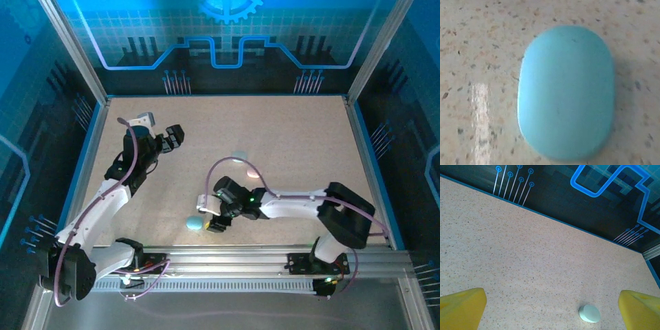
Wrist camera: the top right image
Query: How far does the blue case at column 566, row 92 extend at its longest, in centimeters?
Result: 5.8 centimeters.
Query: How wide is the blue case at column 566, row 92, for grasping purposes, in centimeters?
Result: 4.0 centimeters.
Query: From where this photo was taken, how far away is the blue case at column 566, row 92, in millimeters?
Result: 131 millimeters.
